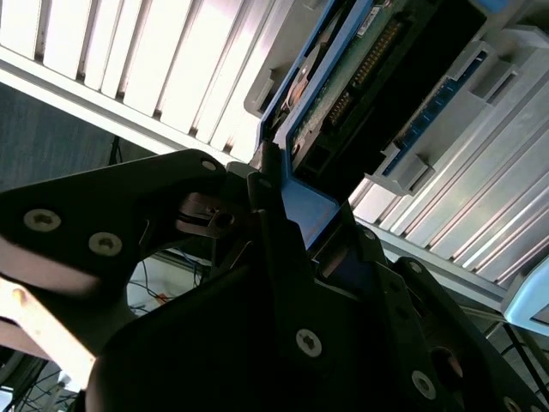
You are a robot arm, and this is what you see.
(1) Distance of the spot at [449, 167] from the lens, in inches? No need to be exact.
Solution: The depth is 15 inches.
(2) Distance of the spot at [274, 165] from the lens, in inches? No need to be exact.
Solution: The depth is 5 inches.
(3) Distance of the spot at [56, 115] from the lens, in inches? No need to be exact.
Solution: The depth is 48 inches.
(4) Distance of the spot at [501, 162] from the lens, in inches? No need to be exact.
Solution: The depth is 14 inches.
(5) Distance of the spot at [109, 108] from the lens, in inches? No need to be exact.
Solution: The depth is 14 inches.
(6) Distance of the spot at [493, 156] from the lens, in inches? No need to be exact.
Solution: The depth is 14 inches.
